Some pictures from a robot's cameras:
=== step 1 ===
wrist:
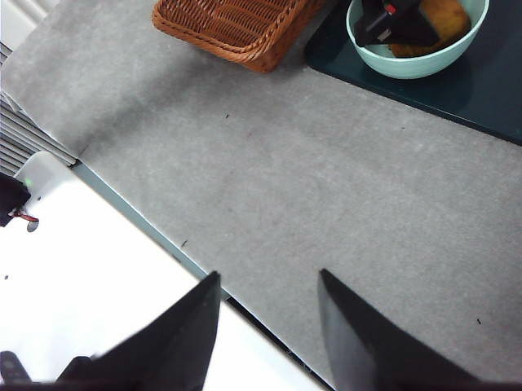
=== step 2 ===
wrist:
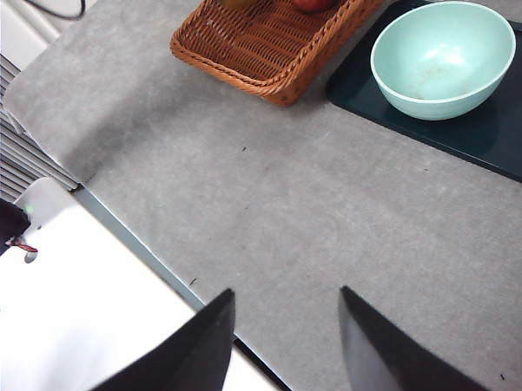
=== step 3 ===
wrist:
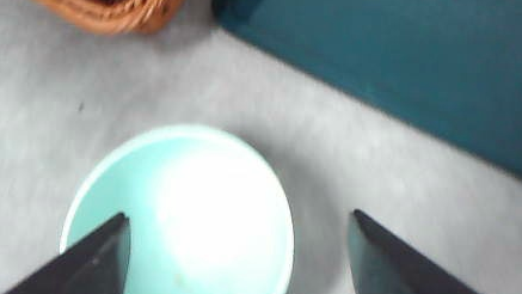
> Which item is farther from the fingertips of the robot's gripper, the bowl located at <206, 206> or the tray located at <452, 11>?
The tray.
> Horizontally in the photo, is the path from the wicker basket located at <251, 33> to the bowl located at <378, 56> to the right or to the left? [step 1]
Right.
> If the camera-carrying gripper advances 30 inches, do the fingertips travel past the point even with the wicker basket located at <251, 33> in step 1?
Yes.
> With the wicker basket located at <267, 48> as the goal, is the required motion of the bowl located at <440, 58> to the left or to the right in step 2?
Left.
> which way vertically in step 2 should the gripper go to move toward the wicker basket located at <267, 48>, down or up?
Up.
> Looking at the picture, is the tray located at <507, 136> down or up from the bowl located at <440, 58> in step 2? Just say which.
Down.
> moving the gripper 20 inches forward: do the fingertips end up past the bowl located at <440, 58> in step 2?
Yes.
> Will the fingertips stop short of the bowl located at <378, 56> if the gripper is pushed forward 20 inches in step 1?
No.
